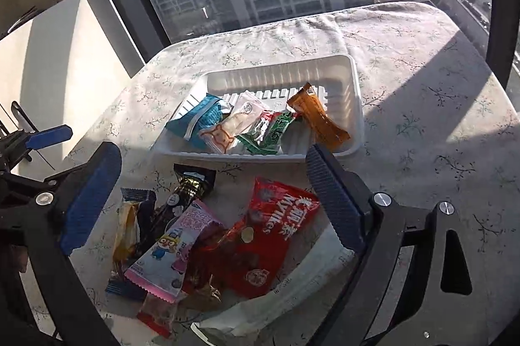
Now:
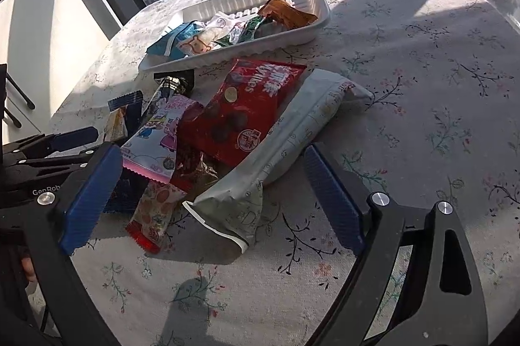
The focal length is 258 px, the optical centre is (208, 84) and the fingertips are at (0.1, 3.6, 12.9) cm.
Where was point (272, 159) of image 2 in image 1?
[272, 315]
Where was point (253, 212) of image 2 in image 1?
[249, 341]
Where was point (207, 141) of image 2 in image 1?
[218, 269]
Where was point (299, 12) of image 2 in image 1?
[331, 125]
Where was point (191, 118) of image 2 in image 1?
[205, 245]
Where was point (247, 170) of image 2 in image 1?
[249, 317]
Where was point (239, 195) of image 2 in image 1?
[239, 333]
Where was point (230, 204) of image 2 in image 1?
[231, 337]
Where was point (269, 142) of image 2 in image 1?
[273, 300]
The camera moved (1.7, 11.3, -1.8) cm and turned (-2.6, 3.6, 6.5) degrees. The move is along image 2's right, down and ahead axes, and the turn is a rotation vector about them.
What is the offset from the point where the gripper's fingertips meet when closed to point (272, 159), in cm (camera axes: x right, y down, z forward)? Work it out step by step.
Same point in image 1: (272, 315)
Lens distortion: too large to triangulate
Depth ≈ 16.2 cm
Right of the camera ≈ 4.2 cm
Down from the camera ≈ 5.0 cm
From the fingertips = (right, down, depth) - fingertips = (4.2, 5.0, 16.2) - (0.1, 3.6, 12.9) = (4.1, 1.4, 3.3) cm
Would the fingertips close on that exact spot? no
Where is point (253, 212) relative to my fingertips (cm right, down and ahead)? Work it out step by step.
Same point in image 1: (249, 341)
Lens distortion: too large to triangulate
Depth ≈ 15.9 cm
Right of the camera ≈ 3.1 cm
Down from the camera ≈ 8.8 cm
From the fingertips = (right, down, depth) - fingertips = (3.1, 8.8, 15.9) - (0.1, 3.6, 12.9) = (3.0, 5.2, 3.0) cm
Would the fingertips close on that exact spot? no
